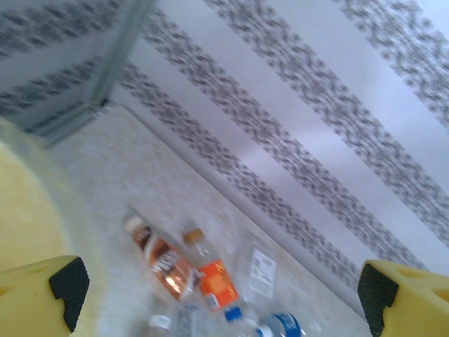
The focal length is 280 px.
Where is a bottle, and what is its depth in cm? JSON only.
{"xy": [169, 263], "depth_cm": 45.8}
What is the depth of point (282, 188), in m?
0.64
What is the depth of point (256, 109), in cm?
55.3
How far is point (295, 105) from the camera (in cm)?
52.2
